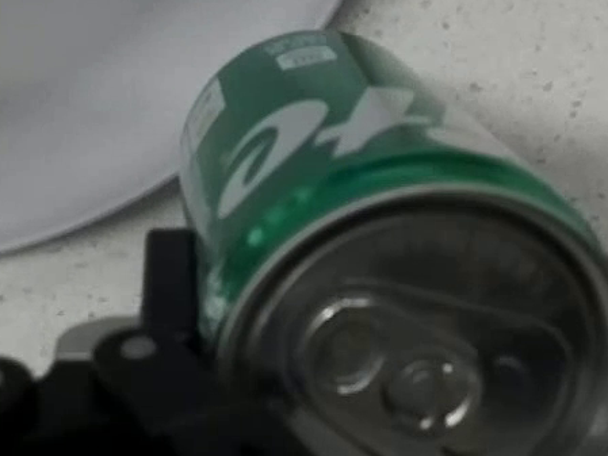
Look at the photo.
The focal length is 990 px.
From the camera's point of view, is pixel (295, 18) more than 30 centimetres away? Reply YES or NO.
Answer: NO
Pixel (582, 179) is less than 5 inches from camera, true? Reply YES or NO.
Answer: NO
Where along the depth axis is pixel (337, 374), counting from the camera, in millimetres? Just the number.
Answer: 131
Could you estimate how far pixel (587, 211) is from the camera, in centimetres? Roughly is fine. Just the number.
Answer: 30
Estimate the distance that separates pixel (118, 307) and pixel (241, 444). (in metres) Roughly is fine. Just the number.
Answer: 0.19
